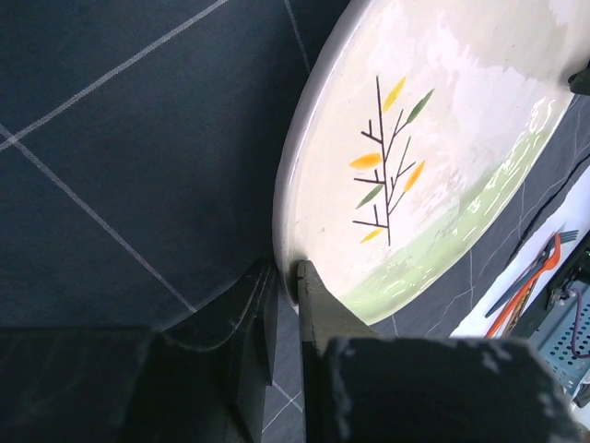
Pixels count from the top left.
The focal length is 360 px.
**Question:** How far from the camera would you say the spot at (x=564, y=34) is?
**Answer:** roughly 7.1 inches

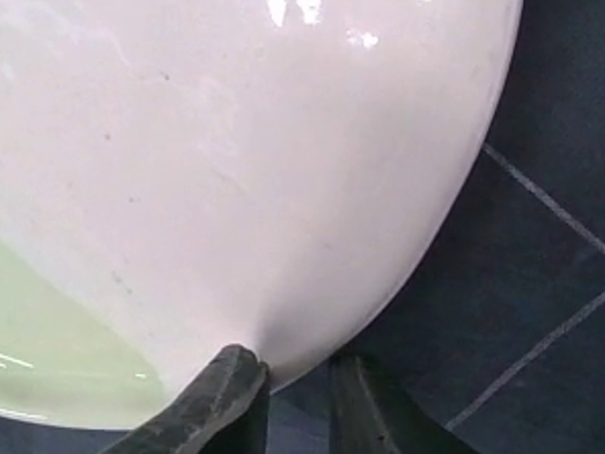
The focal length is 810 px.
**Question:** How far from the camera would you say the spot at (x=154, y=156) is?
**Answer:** roughly 5.9 inches

